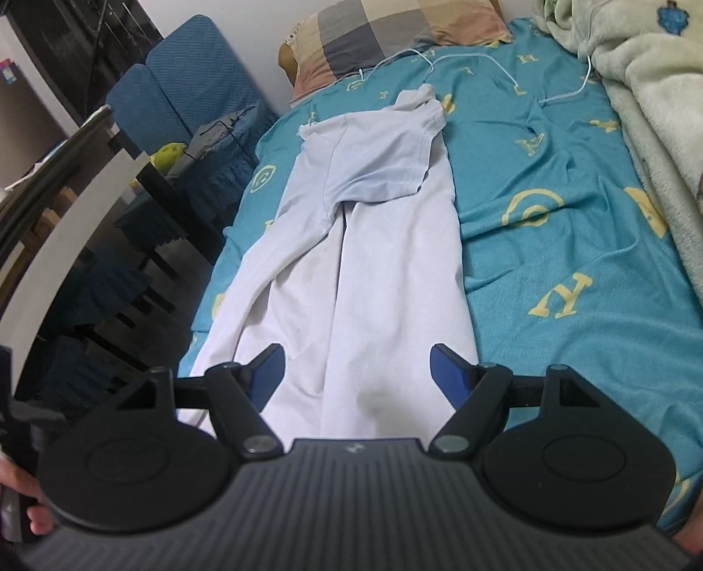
Prompt: What depth does the camera see the spot at pixel (184, 327) at?
Response: 121.1 centimeters

Prompt: For this photo, is the spot at pixel (371, 306) or the spot at pixel (604, 81) closer to the camera?
Response: The spot at pixel (371, 306)

Prompt: Say the depth of the spot at pixel (262, 393).
Response: 11.6 centimeters

Prompt: Let me check the distance from the spot at pixel (262, 393) to the spot at pixel (599, 444).
Response: 11.1 centimeters

Prompt: Is the distance from the camera to the spot at pixel (186, 193) greater than the distance to the spot at pixel (460, 98)?
Response: Yep

Prompt: Estimate the distance that separates the spot at pixel (604, 81) and the spot at pixel (460, 98).
Response: 27.2 centimeters

Prompt: Could you estimate how far the spot at pixel (599, 444) is from the camera?
Response: 4.3 centimeters

